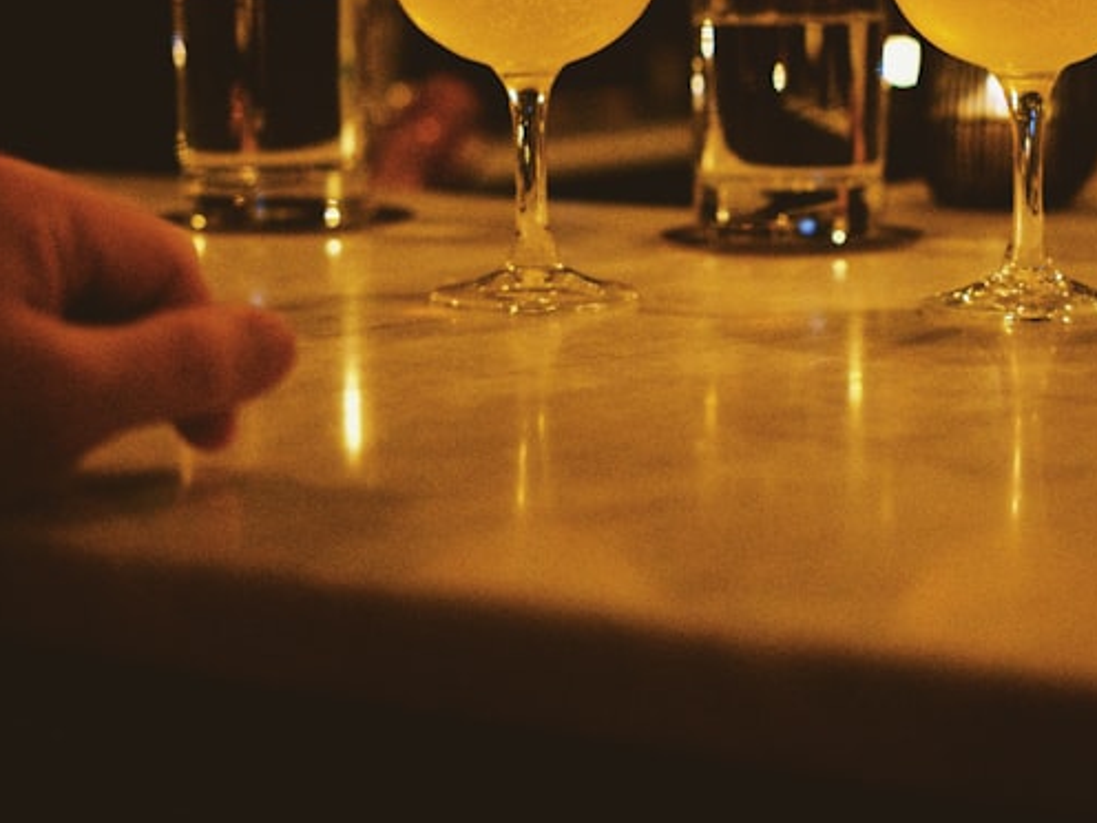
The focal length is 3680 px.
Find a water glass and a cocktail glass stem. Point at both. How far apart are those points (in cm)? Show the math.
Water glass: pixel (273, 89), depth ≈ 142.9 cm
Cocktail glass stem: pixel (534, 231), depth ≈ 127.2 cm
Offset across the image ≈ 12.7 cm
Depth offset = 142.9 - 127.2 = 15.7 cm
Straight-line distance = √(offset across the image² + depth offset²) = √(12.7² + 15.7²) = 20.2 cm
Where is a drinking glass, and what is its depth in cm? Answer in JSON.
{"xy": [1025, 47], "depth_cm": 125.3}
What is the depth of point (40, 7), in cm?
168.4
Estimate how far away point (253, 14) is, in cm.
141.8
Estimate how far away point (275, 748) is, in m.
0.927
